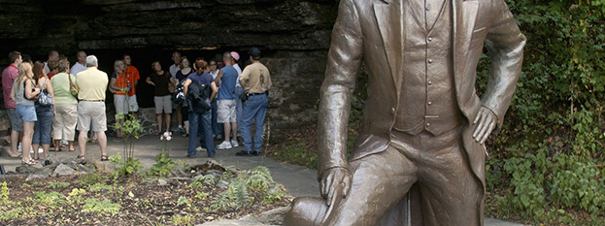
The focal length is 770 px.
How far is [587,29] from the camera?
849 centimetres

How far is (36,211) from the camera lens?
6406mm

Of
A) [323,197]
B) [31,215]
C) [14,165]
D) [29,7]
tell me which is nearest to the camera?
[323,197]

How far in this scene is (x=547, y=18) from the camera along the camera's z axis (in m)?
8.56

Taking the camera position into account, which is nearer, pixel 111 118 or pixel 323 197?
pixel 323 197

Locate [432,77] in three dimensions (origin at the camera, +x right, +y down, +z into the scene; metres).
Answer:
(0.58, -0.16, 3.56)

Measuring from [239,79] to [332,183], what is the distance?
9.28 metres

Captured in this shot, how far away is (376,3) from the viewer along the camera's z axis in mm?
3601

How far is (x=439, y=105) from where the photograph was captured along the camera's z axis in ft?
11.7

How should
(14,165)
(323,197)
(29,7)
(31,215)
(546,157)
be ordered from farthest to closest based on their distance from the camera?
(29,7)
(14,165)
(546,157)
(31,215)
(323,197)

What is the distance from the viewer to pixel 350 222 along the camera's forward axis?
3355 millimetres

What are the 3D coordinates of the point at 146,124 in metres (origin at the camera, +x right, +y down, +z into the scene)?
(-3.84, 0.29, 18.70)

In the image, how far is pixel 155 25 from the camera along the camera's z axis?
17719mm

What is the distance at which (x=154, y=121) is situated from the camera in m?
18.9

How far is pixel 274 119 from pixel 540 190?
8579mm

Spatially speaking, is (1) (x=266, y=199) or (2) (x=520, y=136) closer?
(1) (x=266, y=199)

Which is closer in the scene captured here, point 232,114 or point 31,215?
point 31,215

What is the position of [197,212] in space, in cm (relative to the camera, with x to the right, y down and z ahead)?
(-89, 85, 651)

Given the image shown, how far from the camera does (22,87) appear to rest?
37.0ft

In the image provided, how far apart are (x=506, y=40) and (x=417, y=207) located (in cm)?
92

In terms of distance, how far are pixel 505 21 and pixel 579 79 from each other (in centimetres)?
505

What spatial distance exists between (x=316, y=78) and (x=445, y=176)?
503 inches

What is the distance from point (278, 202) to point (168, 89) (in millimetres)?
10066
